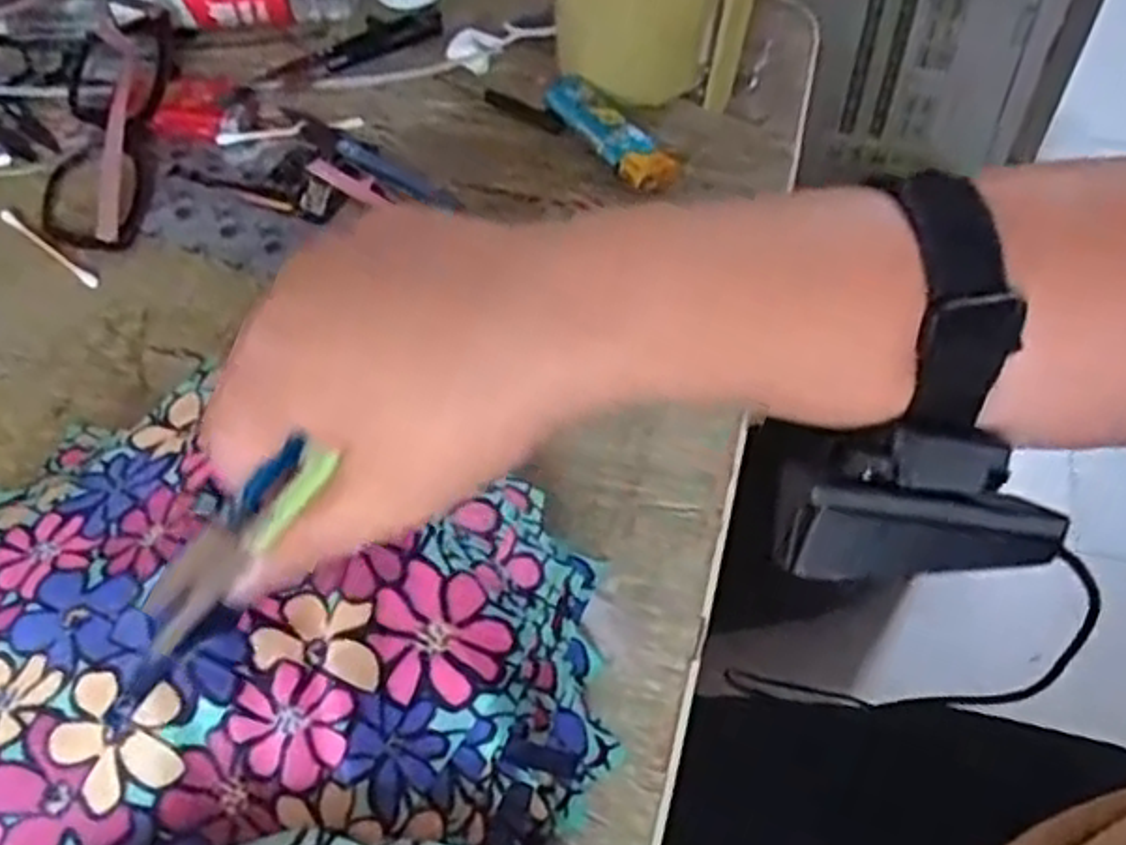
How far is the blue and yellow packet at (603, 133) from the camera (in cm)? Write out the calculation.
Opposite edges: (552, 81), (667, 187)
Actual size: about 7.3 cm
Size in pixels = sqrt((667 - 552)^2 + (187 - 81)^2) = 156 px
Focal length: about 1070 px
Distance from the camera = focal length * actual size / size in pixels = 1070 * 7.3 / 156 = 50.1 cm
